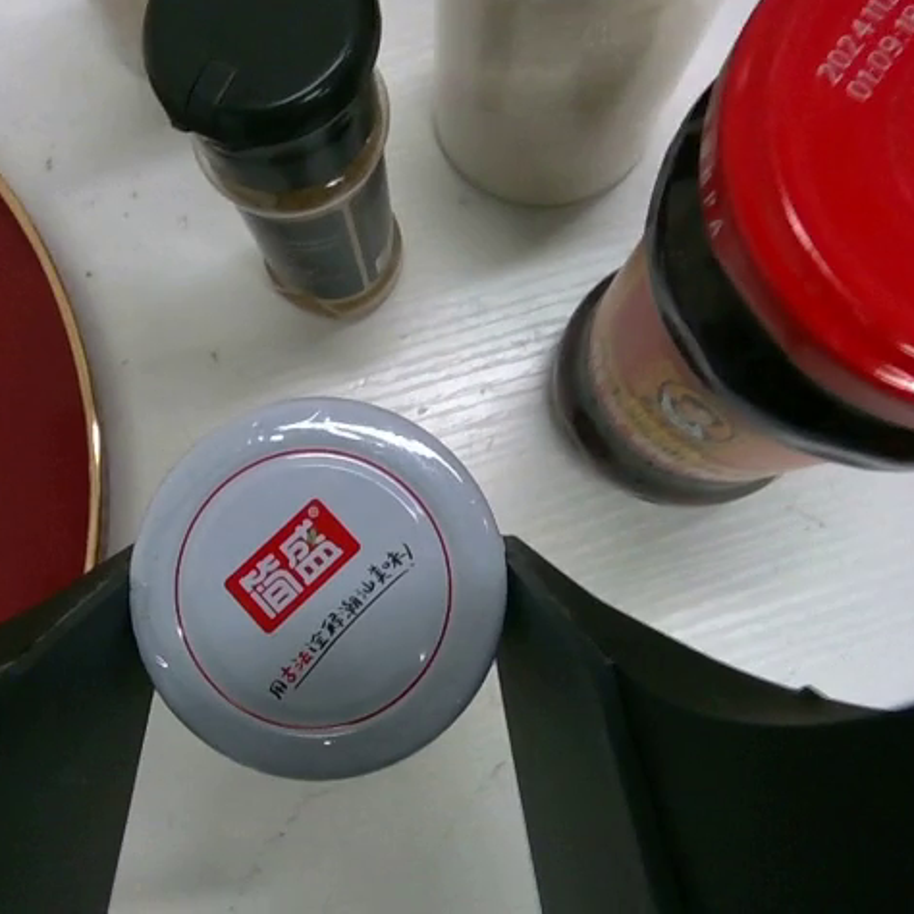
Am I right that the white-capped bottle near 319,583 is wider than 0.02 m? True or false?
True.

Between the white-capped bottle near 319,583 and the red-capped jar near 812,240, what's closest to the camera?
The red-capped jar.

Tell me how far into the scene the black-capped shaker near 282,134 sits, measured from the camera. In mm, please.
Approx. 123 mm.

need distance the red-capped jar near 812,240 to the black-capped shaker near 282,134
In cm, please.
Approx. 7.9 cm.

